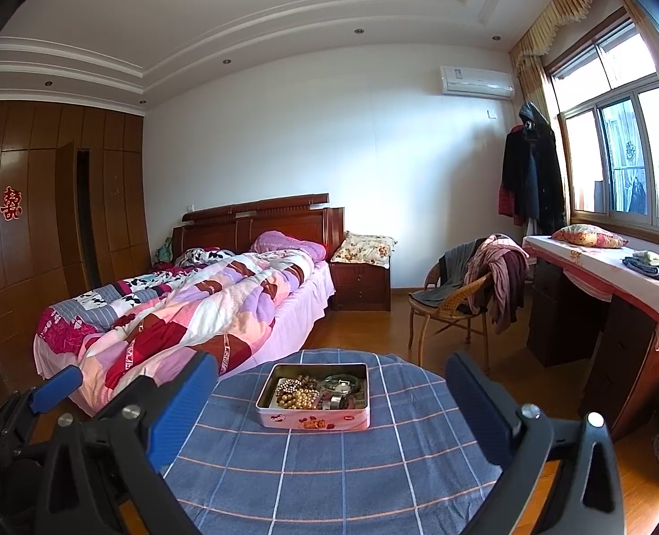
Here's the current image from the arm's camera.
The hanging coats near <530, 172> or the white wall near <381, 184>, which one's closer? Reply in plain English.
Going with the hanging coats.
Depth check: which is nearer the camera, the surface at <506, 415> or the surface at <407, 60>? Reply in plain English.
The surface at <506, 415> sits closer.
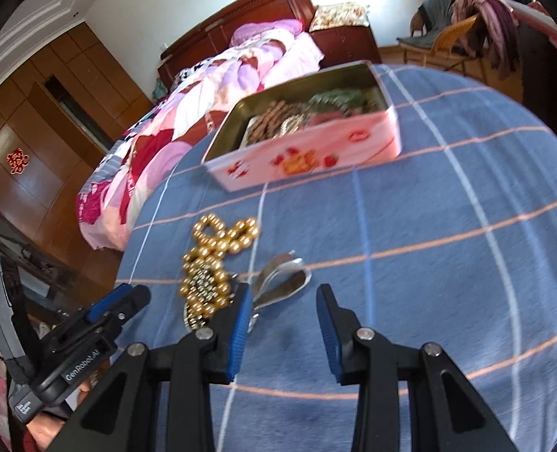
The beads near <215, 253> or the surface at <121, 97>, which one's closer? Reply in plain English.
Going with the beads near <215, 253>.
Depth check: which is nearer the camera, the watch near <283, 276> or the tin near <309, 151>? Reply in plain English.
The watch sits closer.
